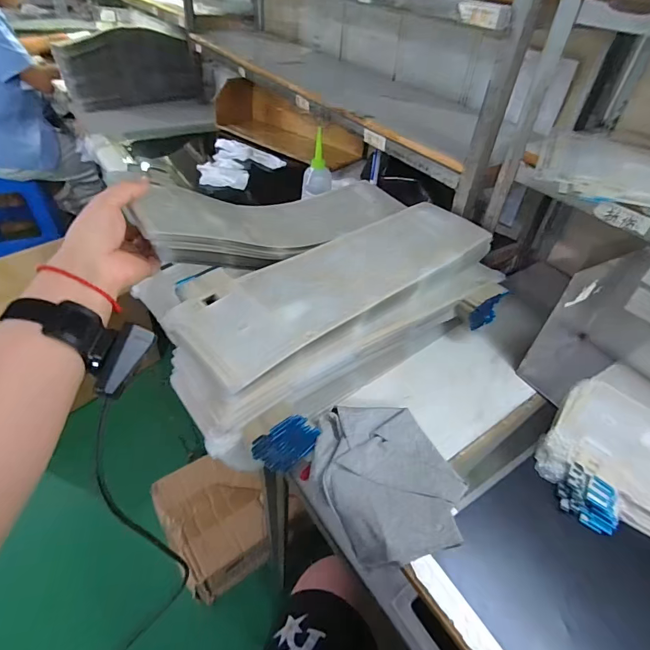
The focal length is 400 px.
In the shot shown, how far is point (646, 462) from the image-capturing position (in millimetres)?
461

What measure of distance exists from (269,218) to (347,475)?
1.168 ft

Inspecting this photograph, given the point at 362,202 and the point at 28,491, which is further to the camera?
the point at 362,202

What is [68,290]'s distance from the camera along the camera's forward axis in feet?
1.14

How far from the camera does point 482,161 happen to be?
570 mm

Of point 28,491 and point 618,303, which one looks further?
point 618,303

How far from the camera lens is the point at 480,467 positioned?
452 millimetres

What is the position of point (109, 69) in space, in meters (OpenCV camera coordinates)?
(-0.700, -0.831, 1.304)

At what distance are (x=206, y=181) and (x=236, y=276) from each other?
618mm

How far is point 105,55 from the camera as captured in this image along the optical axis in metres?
1.27

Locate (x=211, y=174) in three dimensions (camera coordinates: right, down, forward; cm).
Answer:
(-27.4, -36.2, 96.4)

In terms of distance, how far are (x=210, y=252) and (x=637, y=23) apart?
0.50 meters

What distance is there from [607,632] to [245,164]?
1099 mm

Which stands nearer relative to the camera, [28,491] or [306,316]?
[28,491]

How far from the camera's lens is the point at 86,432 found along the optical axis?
106.6cm

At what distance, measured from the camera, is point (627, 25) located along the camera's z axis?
40.5 cm

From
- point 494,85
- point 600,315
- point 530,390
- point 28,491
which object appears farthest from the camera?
point 600,315

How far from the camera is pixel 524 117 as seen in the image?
1.660ft

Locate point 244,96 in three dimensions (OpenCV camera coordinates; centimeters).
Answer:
(-25.7, -72.8, 127.5)

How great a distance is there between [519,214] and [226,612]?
1201mm

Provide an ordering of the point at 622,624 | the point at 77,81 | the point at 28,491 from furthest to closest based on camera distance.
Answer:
1. the point at 77,81
2. the point at 622,624
3. the point at 28,491

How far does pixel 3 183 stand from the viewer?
1.71 metres

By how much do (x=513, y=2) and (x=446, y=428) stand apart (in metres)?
0.50
